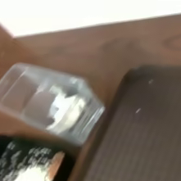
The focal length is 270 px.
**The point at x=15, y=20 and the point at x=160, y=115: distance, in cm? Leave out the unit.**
74.3

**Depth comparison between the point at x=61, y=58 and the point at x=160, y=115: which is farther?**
point at x=61, y=58

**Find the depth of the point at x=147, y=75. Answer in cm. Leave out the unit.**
62.8

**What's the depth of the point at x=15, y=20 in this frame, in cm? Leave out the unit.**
108.3

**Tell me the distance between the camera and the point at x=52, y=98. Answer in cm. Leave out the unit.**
79.2

